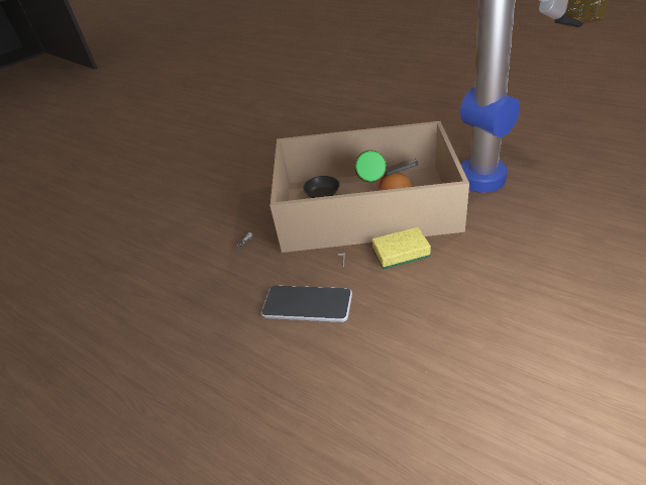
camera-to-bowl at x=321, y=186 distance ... 113.1 centimeters
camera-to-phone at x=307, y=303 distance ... 85.3 centimeters
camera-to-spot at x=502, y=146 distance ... 118.6 centimeters
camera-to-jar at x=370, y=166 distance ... 92.2 centimeters
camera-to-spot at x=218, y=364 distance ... 79.0 centimeters
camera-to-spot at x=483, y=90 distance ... 91.7 centimeters
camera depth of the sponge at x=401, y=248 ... 90.0 centimeters
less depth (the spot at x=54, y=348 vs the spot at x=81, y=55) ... The spot at x=54, y=348
